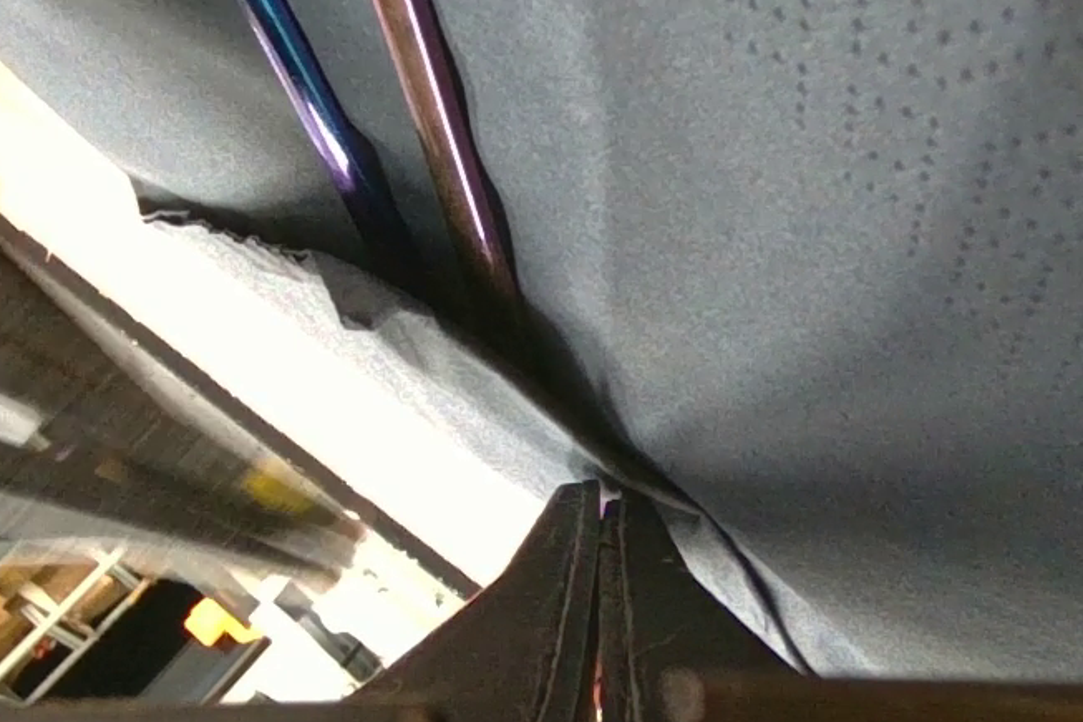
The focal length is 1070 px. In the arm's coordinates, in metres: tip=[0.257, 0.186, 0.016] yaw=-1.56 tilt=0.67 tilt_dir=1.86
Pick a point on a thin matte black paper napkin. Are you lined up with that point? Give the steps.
Thin matte black paper napkin: at (1047, 243)
Where the gripper would land if lowered straight down: (620, 479)
Offset right in the image ≈ 0.035 m
Offset up in the image ≈ 0.088 m
Image right, in the arm's axes = (cos(yaw), sin(yaw)) = (cos(-1.56), sin(-1.56)) = (0.011, -1.000)
Image up, in the arm's axes = (-sin(yaw), cos(yaw)) = (1.000, 0.011)
Move = offset right × image right + offset up × image up = 0.035 × (0.011, -1.000) + 0.088 × (1.000, 0.011) = (0.088, -0.034) m
Goal = tip + move = (0.257, 0.186) + (0.088, -0.034) = (0.345, 0.152) m
Distance to move = √(0.088² + (-0.034)²) = 0.094 m
Lined up (within 0.02 m)? 0.094 ≥ 0.02, so no
